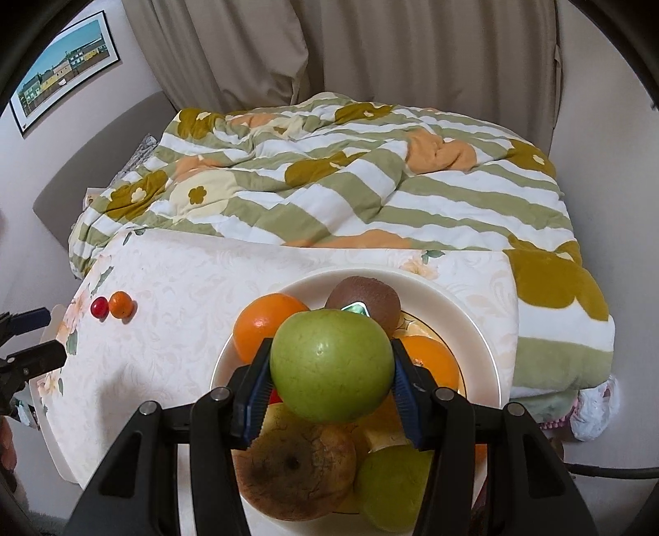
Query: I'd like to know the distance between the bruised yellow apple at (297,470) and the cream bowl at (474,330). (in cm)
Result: 13.4
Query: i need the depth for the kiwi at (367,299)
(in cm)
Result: 15.8
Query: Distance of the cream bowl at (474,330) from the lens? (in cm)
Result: 14.6
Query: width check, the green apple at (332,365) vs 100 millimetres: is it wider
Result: no
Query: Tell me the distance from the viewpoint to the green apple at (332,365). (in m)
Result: 0.083
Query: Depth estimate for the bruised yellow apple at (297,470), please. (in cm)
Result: 9.4
